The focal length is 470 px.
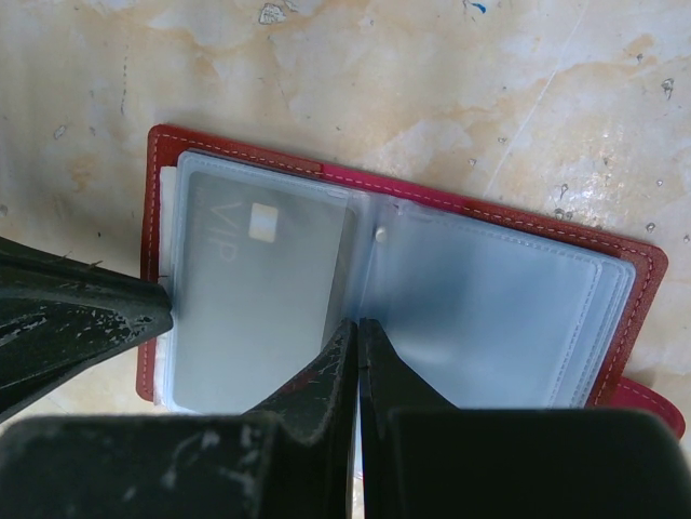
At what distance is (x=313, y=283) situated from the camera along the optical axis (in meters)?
0.148

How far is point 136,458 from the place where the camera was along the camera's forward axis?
1.28 inches

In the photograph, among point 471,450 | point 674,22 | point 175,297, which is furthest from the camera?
point 175,297

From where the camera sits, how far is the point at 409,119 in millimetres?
134

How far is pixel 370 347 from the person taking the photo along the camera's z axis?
4.48 inches

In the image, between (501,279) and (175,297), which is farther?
(175,297)

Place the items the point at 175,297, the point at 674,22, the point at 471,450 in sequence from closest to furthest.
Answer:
the point at 471,450 → the point at 674,22 → the point at 175,297

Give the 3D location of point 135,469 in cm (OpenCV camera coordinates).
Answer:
(-1.4, 1.4, 3.2)

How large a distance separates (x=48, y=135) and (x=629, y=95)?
7.24 inches

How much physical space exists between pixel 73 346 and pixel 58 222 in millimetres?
56

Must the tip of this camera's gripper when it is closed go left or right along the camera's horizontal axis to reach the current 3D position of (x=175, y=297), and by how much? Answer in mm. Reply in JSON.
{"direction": "left", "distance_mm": 63}

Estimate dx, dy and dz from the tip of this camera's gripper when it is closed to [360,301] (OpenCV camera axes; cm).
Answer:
(0.0, -0.8, -0.1)

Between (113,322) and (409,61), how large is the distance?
117 millimetres

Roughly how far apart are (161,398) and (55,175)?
0.293 feet

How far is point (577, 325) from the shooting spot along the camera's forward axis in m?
0.133

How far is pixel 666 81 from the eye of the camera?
0.115 m

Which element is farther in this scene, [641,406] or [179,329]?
[179,329]

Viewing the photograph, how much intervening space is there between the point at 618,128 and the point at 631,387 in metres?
0.077

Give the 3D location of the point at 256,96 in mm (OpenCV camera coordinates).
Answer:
(-27, -49, 144)

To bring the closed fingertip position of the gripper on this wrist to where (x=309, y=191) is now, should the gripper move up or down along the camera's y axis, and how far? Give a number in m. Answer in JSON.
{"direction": "up", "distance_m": 0.042}

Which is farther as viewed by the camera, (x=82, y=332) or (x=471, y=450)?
(x=82, y=332)

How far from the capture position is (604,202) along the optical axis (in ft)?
0.415

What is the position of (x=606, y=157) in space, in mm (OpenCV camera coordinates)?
(72, -28, 123)

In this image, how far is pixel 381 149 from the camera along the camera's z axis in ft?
0.455

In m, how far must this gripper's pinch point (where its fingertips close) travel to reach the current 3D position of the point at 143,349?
0.087

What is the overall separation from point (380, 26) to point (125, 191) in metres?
0.101

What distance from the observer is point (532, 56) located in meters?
0.122
